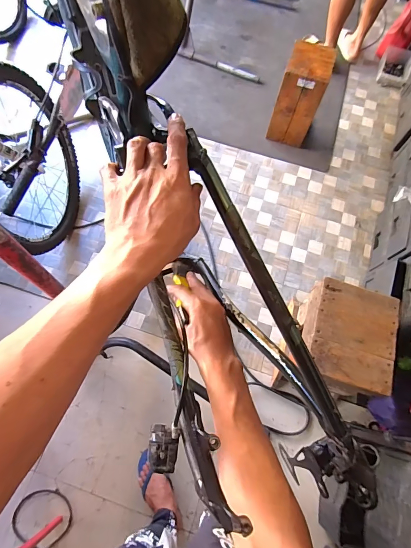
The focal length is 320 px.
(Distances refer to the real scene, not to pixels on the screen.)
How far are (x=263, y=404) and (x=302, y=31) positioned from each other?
2.140 metres

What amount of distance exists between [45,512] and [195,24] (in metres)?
2.488

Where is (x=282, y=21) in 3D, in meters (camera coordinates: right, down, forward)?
(0.476, -1.562, 1.976)

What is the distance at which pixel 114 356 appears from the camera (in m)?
1.295

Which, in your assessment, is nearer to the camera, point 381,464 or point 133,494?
point 381,464

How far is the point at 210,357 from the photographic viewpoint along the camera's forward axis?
438 mm

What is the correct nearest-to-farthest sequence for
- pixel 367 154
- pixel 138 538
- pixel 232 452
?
1. pixel 232 452
2. pixel 138 538
3. pixel 367 154

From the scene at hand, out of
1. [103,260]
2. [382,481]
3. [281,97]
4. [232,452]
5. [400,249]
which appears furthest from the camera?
[281,97]

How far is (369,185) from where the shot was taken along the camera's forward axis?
1616 mm

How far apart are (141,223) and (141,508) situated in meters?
1.204

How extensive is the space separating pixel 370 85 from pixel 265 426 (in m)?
1.946

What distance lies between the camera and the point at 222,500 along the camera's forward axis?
30.7 centimetres

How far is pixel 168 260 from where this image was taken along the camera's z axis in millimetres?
308

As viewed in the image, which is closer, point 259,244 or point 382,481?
point 382,481

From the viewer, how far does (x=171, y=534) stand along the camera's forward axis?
94.1 cm

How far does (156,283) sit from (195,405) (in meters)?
0.131

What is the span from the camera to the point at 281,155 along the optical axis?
65.63 inches

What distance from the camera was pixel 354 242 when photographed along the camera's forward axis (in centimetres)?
151.7

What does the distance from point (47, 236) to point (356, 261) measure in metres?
1.363

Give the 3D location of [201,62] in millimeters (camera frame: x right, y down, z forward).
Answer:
(-23, -1239, 1872)

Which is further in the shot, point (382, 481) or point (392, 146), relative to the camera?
point (392, 146)

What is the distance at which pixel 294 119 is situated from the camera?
1.515m

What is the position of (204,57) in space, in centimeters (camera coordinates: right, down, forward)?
(-0.8, -126.0, 186.2)
